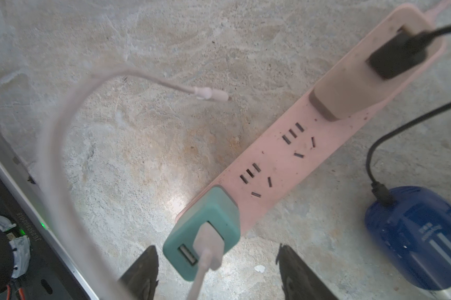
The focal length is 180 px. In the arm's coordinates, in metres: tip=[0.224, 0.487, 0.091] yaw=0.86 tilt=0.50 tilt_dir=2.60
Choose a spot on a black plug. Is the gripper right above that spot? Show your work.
Black plug: pixel (402, 53)
Where the gripper would land: (218, 253)
Error right in the image ≈ 0.073 m
Error up in the image ≈ 0.087 m
Image right, in the arm's axes = (cos(yaw), sin(yaw)) = (cos(0.86), sin(0.86)) = (0.652, 0.758)
Image up, in the arm's axes = (-sin(yaw), cos(yaw)) = (-0.758, 0.652)
Move = error right × image right + error up × image up = 0.073 × (0.652, 0.758) + 0.087 × (-0.758, 0.652) = (-0.018, 0.112) m
New position = tip + move = (0.224, 0.487) + (-0.018, 0.112) = (0.206, 0.599) m
Length of the move = √((-0.018)² + 0.112²) = 0.113 m
Lined up (within 0.02 m)? 0.113 ≥ 0.02, so no
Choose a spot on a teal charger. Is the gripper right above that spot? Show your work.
Teal charger: pixel (216, 210)
Where the gripper would land: (218, 253)
Error right in the image ≈ -0.002 m
Error up in the image ≈ 0.022 m
Image right, in the arm's axes = (cos(yaw), sin(yaw)) = (cos(0.86), sin(0.86)) = (0.652, 0.758)
Image up, in the arm's axes = (-sin(yaw), cos(yaw)) = (-0.758, 0.652)
Move = error right × image right + error up × image up = -0.002 × (0.652, 0.758) + 0.022 × (-0.758, 0.652) = (-0.018, 0.013) m
New position = tip + move = (0.224, 0.487) + (-0.018, 0.013) = (0.206, 0.500) m
Length of the move = √((-0.018)² + 0.013²) = 0.022 m
Lined up (within 0.02 m)? 0.022 ≥ 0.02, so no
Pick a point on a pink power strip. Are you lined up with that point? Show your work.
Pink power strip: pixel (301, 139)
Where the gripper would land: (218, 253)
Error right in the image ≈ 0.058 m
Error up in the image ≈ 0.062 m
Image right, in the arm's axes = (cos(yaw), sin(yaw)) = (cos(0.86), sin(0.86)) = (0.652, 0.758)
Image up, in the arm's axes = (-sin(yaw), cos(yaw)) = (-0.758, 0.652)
Move = error right × image right + error up × image up = 0.058 × (0.652, 0.758) + 0.062 × (-0.758, 0.652) = (-0.009, 0.084) m
New position = tip + move = (0.224, 0.487) + (-0.009, 0.084) = (0.215, 0.571) m
Length of the move = √((-0.009)² + 0.084²) = 0.084 m
Lined up (within 0.02 m)? 0.084 ≥ 0.02, so no
